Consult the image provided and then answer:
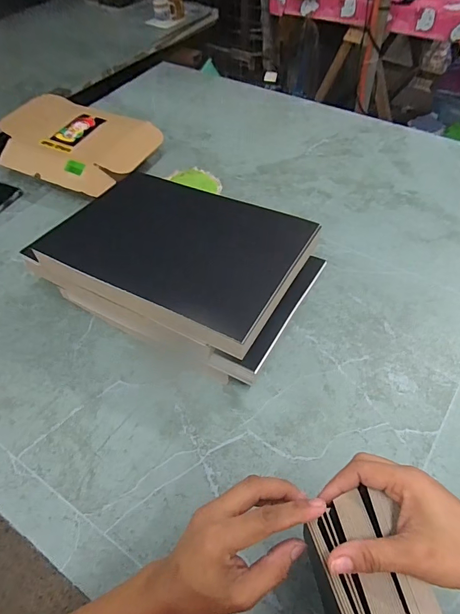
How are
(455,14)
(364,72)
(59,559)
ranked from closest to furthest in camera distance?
(59,559) → (455,14) → (364,72)

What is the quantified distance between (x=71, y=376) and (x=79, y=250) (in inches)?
8.39

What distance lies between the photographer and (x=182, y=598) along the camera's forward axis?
23.0 cm

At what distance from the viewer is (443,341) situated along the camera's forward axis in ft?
2.037

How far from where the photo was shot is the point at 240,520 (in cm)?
23.4

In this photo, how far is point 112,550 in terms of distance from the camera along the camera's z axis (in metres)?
0.467

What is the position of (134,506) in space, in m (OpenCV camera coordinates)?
(-0.135, 0.284, 0.497)

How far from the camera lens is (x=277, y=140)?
1089 millimetres

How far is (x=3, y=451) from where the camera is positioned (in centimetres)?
57.5

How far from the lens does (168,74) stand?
4.696 ft

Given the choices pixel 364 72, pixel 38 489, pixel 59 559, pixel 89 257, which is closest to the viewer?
pixel 59 559

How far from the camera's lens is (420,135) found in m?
1.075

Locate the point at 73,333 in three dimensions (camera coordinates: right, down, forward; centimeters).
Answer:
(-29.0, 5.7, 71.2)

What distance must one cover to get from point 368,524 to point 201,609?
5.07 inches

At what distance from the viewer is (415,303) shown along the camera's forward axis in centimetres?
68.0

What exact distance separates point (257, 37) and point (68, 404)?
2614mm

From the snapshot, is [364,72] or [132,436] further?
[364,72]

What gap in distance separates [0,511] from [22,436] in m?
0.113

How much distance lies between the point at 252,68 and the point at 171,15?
50.0 cm

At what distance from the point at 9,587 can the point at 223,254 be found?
144.8 cm

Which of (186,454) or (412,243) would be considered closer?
(186,454)

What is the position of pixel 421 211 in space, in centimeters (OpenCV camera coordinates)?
(42.6, -20.2, 84.4)

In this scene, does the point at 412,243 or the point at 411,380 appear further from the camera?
the point at 412,243
